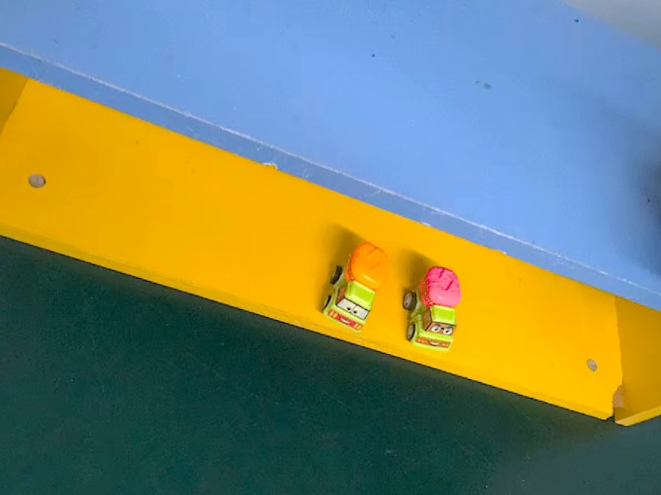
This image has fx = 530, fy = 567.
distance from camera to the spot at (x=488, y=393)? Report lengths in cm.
38.8
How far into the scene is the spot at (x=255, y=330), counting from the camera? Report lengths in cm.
35.1
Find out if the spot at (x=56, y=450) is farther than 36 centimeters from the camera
No
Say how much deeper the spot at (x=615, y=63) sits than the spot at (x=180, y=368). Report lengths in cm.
5.5
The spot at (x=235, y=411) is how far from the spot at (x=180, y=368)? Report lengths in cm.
4.2
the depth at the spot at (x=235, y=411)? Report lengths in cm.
32.0
